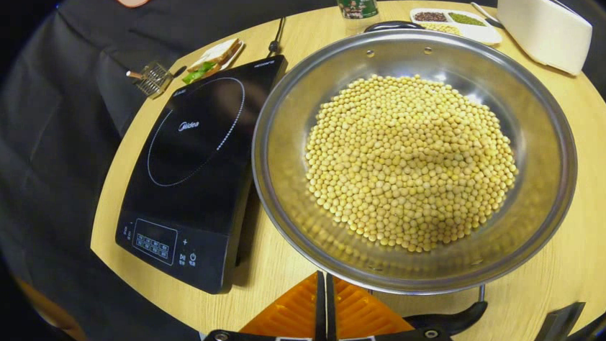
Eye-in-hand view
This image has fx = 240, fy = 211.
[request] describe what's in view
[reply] A round wooden table holds a black portable cooktop, a big metal pan full of round yellowish beans, and a few smaller items near the far edge, with orange gripper fingers at the bottom.
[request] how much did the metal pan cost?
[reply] Can't tell the pan's price from a photo.
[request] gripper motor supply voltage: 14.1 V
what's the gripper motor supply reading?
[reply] 14.1 V
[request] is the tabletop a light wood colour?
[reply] Yes, it's light wood.
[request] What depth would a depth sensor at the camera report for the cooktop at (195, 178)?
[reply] 25.0 cm.
